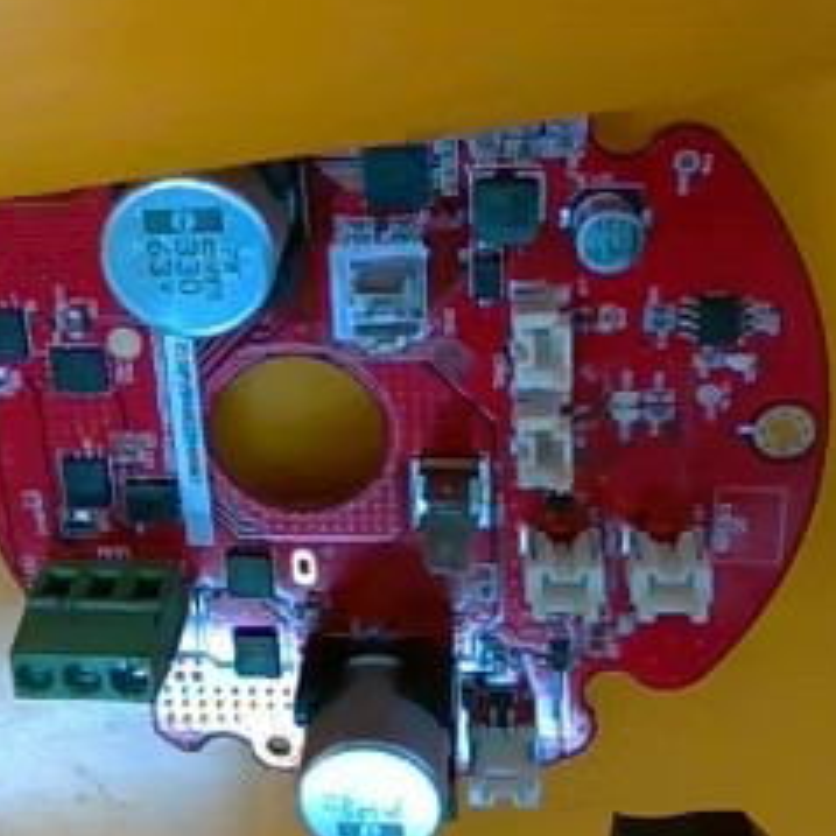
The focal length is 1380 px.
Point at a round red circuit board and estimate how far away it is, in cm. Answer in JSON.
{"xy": [631, 445], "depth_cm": 14.2}
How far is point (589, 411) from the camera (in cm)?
14.1
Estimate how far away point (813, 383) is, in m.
0.14
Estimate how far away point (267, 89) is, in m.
0.07
